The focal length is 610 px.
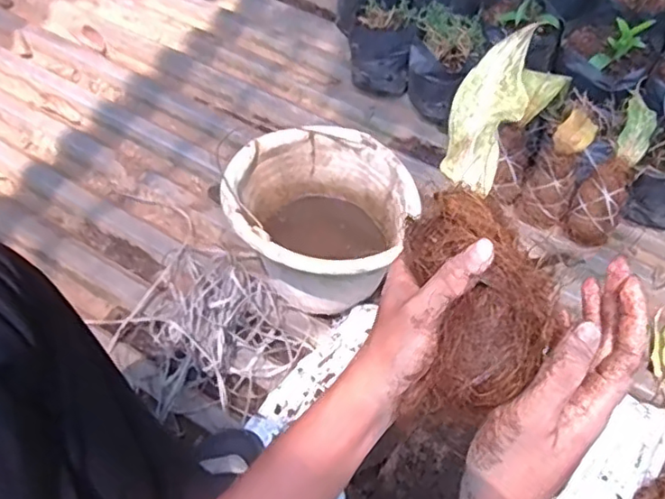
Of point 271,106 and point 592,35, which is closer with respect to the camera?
point 592,35

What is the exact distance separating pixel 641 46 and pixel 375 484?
76.0 cm

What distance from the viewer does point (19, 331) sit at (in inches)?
15.87

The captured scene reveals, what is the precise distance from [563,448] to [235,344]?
0.585 m

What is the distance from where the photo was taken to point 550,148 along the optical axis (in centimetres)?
86.1

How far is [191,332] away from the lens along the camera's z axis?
84.3 cm

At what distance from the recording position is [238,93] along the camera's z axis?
1149mm

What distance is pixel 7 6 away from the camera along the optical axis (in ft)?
4.341

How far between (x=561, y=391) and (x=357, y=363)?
13.8 centimetres

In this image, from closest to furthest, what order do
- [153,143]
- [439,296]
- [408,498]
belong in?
1. [439,296]
2. [408,498]
3. [153,143]

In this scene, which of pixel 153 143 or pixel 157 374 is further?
pixel 153 143

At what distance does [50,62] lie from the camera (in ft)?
3.988

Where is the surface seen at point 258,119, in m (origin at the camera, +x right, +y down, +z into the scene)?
(-0.130, -0.233, 1.120)

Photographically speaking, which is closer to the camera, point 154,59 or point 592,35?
point 592,35

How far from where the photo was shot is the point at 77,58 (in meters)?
1.216

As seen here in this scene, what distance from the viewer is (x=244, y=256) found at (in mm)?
952

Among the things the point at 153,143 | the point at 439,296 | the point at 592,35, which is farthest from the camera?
the point at 153,143

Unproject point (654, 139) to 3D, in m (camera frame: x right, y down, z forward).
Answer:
(0.487, -0.167, 0.879)

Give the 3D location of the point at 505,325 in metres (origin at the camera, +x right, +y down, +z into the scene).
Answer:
(0.103, 0.045, 0.355)

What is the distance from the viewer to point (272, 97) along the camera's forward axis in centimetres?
112.8

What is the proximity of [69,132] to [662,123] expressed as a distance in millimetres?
971

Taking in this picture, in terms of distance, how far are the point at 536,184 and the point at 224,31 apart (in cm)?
72.7

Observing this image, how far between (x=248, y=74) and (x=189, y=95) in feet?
0.393
